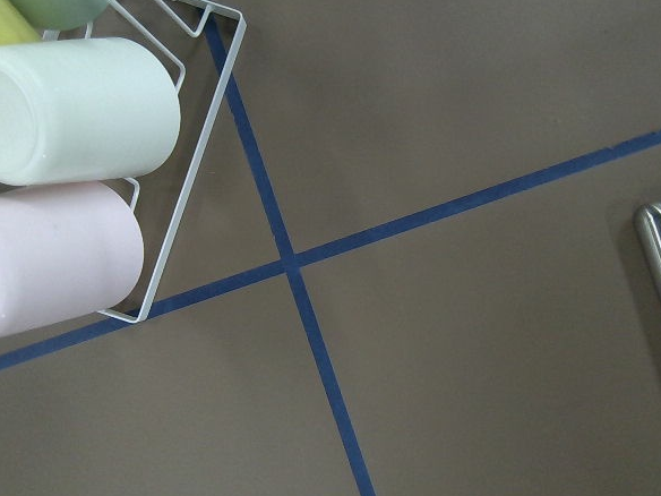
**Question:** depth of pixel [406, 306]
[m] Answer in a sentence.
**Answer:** The depth of pixel [406, 306] is 0.365 m.

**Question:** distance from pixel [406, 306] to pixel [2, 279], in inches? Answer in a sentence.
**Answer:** A straight line from pixel [406, 306] to pixel [2, 279] would be 9.6 in long.

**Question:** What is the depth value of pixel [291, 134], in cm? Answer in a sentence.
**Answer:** From where the picture was taken, pixel [291, 134] is about 37.2 cm away.

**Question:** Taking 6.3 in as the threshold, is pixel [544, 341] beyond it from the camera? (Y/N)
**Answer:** Y.

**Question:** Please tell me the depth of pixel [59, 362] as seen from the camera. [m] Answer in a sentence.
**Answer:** The camera is separated from pixel [59, 362] by 0.373 m.

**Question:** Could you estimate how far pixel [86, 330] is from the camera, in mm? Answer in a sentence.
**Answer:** Pixel [86, 330] lies at roughly 373 mm from the camera.

